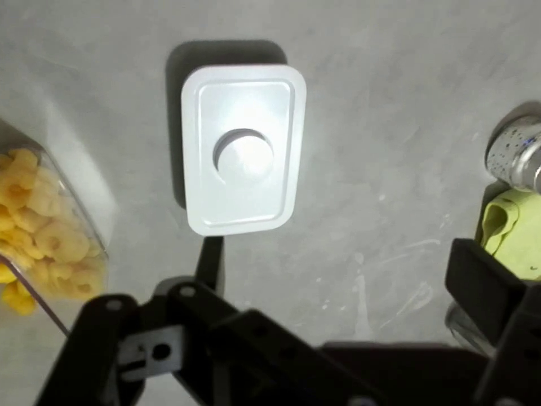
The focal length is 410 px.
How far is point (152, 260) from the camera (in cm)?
43.6
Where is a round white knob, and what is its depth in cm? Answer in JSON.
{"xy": [243, 150], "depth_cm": 34.9}
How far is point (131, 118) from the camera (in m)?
0.352
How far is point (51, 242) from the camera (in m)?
0.343
